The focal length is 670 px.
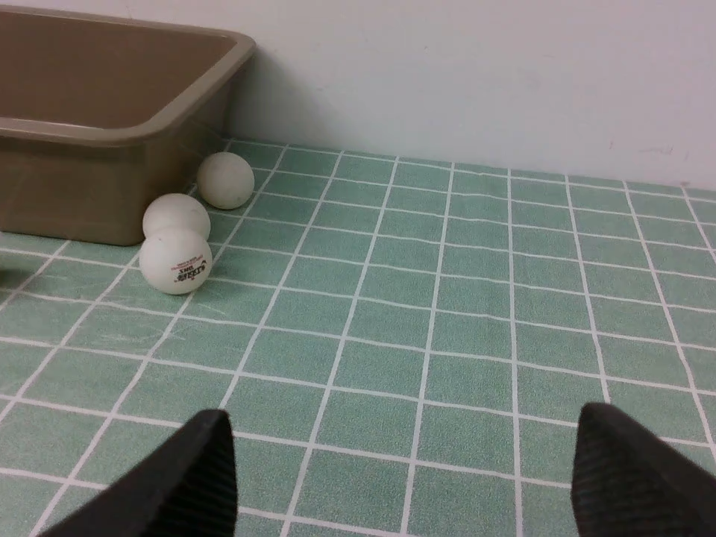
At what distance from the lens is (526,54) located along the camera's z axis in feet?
1.760

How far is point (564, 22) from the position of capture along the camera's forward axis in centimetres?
51.9

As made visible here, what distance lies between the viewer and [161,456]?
0.100 m

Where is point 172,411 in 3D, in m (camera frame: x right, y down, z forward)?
(-0.091, 0.070, 0.335)

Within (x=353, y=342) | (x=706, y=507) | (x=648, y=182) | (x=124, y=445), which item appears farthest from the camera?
(x=648, y=182)

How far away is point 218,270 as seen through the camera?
0.435m

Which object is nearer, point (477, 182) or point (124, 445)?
point (124, 445)

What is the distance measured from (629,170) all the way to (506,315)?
0.245 metres

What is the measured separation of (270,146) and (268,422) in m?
0.325

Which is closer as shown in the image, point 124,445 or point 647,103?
point 124,445

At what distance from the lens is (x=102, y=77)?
0.579 m

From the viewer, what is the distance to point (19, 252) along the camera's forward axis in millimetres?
440

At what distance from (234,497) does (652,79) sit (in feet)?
1.714

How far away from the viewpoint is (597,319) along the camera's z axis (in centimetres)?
41.1

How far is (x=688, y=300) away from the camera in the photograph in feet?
1.421

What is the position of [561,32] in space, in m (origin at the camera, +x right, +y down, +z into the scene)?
(0.157, -0.183, 0.523)

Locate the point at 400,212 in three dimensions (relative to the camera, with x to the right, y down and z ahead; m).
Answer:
(0.032, -0.042, 0.512)

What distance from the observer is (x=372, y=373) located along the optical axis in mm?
362

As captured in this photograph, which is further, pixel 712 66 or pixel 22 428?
pixel 712 66

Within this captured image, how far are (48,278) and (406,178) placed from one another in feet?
0.918

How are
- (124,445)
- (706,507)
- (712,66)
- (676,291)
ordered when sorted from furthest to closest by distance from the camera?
(712,66) > (676,291) > (124,445) > (706,507)

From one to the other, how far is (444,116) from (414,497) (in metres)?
0.362

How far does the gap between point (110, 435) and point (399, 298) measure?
18.2cm
